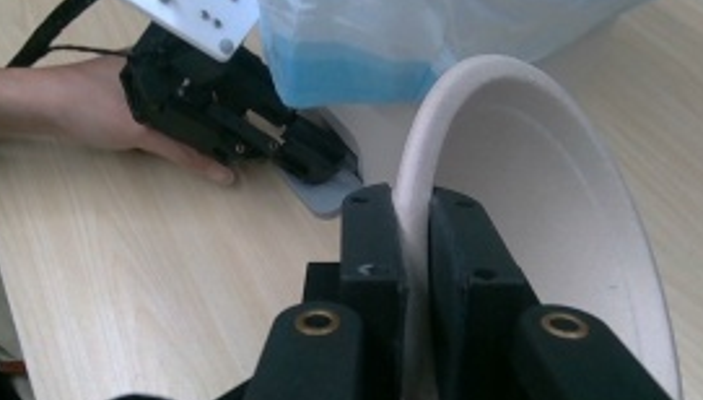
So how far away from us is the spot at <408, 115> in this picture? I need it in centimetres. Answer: Looks like 27.6 centimetres.
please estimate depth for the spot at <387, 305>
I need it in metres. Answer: It's roughly 0.077 metres from the lens.
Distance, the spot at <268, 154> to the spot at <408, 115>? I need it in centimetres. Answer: Best guess: 10.4 centimetres.
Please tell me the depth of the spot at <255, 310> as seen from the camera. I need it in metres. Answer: Maybe 0.344 metres.
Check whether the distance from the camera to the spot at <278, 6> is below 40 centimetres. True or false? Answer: true
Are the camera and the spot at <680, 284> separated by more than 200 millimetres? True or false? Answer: true
